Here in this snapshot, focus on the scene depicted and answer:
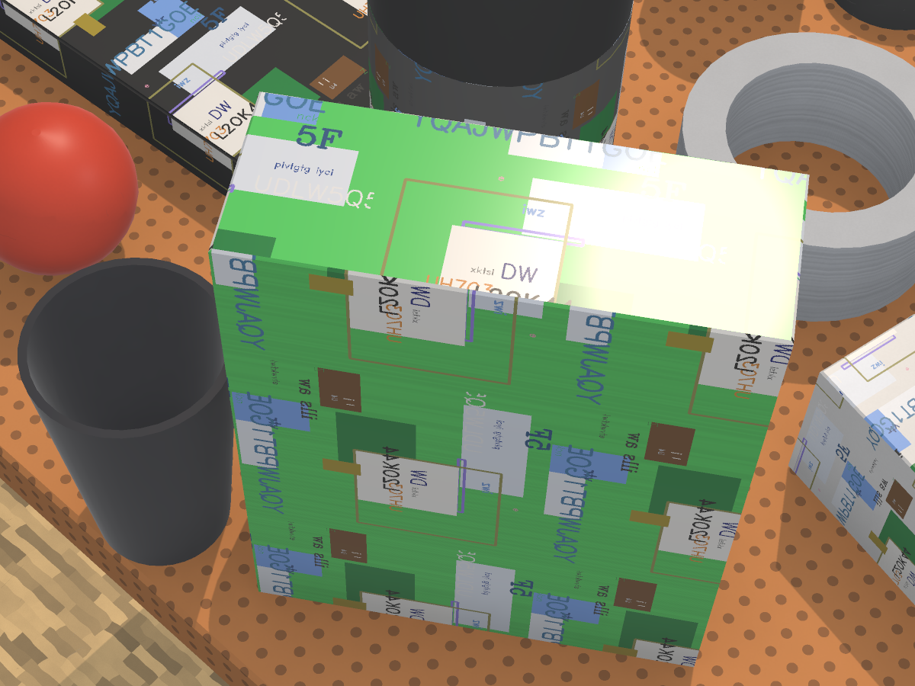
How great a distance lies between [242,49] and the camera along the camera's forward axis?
29.95 inches

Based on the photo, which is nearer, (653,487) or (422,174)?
(422,174)

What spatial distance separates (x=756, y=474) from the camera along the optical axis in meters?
0.687

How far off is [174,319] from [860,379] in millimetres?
235

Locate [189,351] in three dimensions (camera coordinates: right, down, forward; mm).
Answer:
(-92, 3, 633)

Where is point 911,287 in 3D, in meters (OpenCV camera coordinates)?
(0.181, -0.022, 0.737)

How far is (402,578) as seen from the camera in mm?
626

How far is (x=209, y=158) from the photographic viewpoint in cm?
74.2

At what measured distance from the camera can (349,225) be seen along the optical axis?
0.494 meters

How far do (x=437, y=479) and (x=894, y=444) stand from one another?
0.162m

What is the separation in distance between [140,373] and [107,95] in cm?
16.8

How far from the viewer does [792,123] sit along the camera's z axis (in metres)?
0.769

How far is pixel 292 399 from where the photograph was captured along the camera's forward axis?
54.2cm

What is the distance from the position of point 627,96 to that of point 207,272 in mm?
198

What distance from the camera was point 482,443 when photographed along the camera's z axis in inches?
21.41

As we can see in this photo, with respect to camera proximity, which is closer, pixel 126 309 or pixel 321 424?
pixel 321 424

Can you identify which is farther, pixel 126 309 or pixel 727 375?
pixel 126 309
